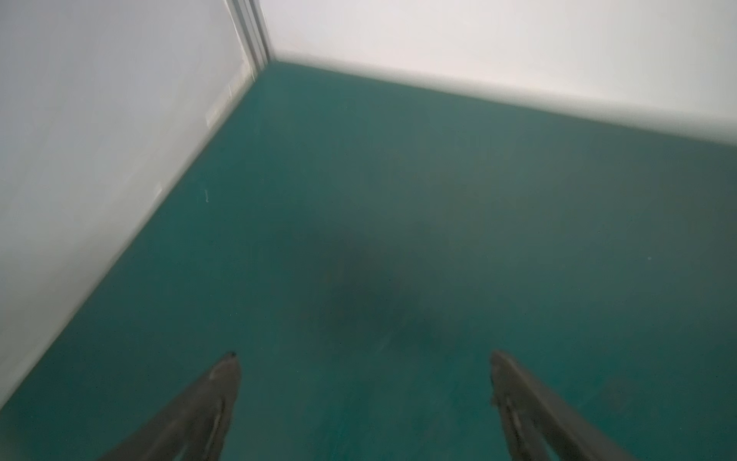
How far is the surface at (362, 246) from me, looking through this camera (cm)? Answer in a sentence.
The surface at (362, 246) appears at a camera distance of 23.0 cm.

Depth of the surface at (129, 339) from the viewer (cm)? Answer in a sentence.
From the lens, the surface at (129, 339) is about 20.0 cm away.

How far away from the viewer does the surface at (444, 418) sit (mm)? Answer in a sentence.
Seen from the camera, the surface at (444, 418) lies at a depth of 170 mm.

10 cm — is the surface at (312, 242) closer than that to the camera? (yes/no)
no

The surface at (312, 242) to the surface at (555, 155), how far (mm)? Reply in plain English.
Straight-line distance, the surface at (312, 242) to the surface at (555, 155): 269 mm.

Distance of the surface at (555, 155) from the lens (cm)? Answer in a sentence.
The surface at (555, 155) has a depth from the camera of 27.6 cm.

